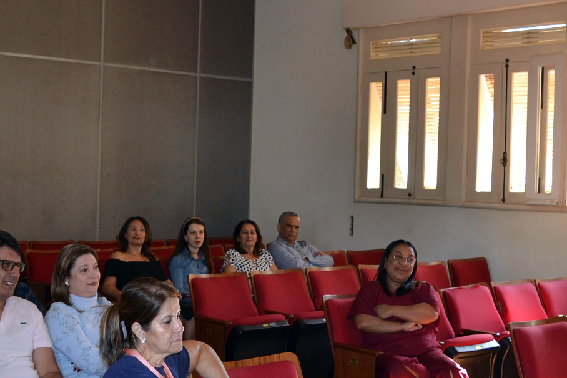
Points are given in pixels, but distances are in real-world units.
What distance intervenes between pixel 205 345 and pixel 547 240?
18.5ft

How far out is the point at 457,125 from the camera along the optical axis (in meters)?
8.85

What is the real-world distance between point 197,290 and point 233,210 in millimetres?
4756

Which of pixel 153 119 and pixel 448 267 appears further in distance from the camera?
pixel 153 119

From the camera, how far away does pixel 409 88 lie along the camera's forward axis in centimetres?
927

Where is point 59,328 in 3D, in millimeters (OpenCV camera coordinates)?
(-959, 600, 3772)

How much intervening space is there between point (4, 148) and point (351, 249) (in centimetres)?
378

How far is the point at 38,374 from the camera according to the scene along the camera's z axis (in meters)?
3.59

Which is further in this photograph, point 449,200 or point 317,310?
point 449,200

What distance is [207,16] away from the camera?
10451 mm

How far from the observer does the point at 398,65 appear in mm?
9364

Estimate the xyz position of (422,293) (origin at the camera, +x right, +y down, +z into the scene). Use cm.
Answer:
(80, 61, 529)

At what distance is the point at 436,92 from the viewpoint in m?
9.06

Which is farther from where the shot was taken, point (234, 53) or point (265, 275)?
point (234, 53)

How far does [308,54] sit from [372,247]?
7.65 feet

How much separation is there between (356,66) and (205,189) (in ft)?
7.40

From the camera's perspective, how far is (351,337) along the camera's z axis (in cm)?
531

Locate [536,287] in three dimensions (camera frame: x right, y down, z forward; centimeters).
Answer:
(179, 71, 659)

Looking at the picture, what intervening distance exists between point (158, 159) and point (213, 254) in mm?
1272

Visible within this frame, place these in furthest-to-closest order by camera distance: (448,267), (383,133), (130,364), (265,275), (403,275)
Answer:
(383,133) > (448,267) > (265,275) > (403,275) > (130,364)

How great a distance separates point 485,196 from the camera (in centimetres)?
863

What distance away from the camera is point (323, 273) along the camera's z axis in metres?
6.70

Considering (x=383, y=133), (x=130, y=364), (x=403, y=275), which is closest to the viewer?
(x=130, y=364)
